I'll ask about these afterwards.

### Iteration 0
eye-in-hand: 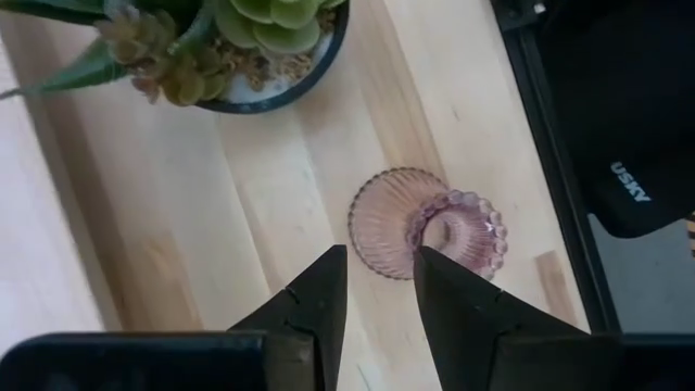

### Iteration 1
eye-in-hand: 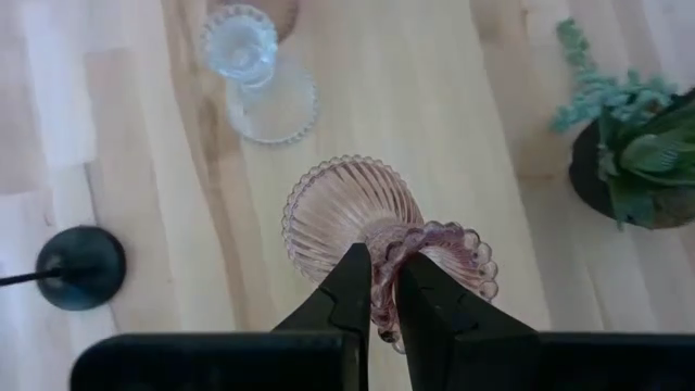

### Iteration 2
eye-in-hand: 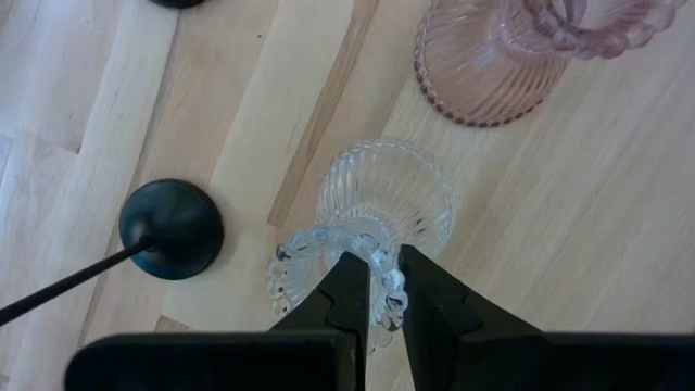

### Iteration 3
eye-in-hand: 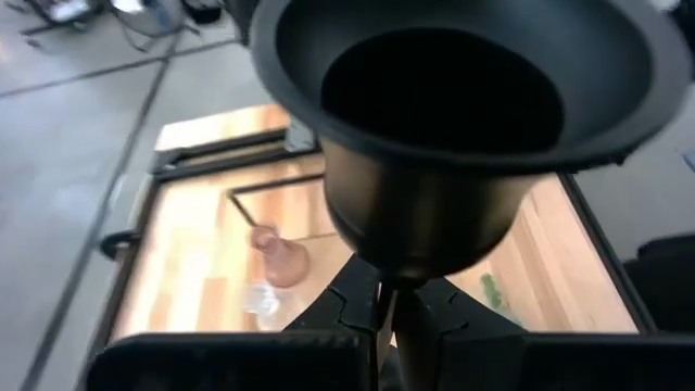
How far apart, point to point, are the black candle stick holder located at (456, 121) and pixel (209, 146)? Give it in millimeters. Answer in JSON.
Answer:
{"estimate_mm": 737}
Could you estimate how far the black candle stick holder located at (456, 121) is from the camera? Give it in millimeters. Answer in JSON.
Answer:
{"estimate_mm": 87}
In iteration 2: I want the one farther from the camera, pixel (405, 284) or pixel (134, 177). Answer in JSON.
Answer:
{"estimate": "pixel (134, 177)"}
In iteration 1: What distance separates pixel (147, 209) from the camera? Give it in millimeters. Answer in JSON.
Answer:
{"estimate_mm": 297}
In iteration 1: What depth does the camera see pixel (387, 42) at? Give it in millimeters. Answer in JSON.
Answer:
{"estimate_mm": 272}
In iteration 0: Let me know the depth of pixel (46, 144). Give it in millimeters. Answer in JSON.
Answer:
{"estimate_mm": 160}
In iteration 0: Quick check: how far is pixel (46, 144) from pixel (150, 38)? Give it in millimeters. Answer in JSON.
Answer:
{"estimate_mm": 93}
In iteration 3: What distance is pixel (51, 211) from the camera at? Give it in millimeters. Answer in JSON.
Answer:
{"estimate_mm": 2032}
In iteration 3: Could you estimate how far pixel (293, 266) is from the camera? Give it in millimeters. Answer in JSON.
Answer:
{"estimate_mm": 482}
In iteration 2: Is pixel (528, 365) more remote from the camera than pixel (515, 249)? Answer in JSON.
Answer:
{"estimate": false}
